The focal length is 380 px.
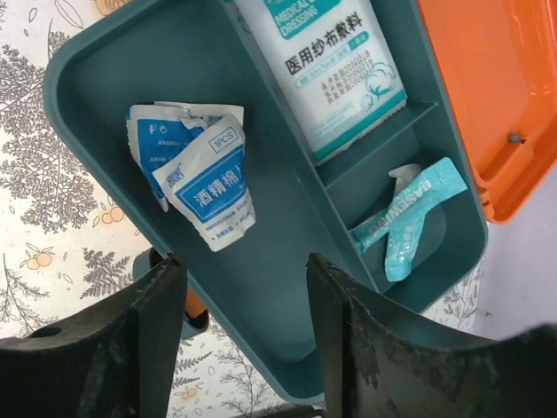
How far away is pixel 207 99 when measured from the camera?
0.570 ft

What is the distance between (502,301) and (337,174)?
36.4 centimetres

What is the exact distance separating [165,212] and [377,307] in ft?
0.355

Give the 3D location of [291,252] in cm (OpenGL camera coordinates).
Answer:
(0.7, -2.4, -21.3)

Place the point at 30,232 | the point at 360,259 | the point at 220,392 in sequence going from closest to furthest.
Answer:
the point at 360,259
the point at 30,232
the point at 220,392

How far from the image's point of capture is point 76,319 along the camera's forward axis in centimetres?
8.2

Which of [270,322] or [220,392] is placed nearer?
[270,322]

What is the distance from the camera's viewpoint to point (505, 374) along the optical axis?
0.134 ft

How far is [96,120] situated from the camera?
15.0cm

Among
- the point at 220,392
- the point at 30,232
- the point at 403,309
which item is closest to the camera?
the point at 403,309

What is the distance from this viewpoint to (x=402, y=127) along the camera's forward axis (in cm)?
19.7

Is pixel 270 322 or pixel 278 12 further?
pixel 270 322

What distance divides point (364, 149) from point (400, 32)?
0.057 m

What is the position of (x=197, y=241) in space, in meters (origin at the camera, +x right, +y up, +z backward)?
(-0.040, -0.016, -0.185)

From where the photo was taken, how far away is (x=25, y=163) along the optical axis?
0.782 ft

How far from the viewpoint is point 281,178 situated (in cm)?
19.7

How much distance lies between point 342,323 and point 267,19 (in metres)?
0.131

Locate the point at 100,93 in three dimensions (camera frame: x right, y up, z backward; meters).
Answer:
(-0.072, 0.046, -0.149)

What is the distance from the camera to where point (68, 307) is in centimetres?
27.6

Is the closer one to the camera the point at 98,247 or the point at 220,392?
the point at 98,247

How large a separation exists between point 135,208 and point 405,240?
16.1 cm

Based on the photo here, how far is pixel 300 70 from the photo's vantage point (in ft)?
0.580

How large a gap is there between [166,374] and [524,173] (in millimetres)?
280
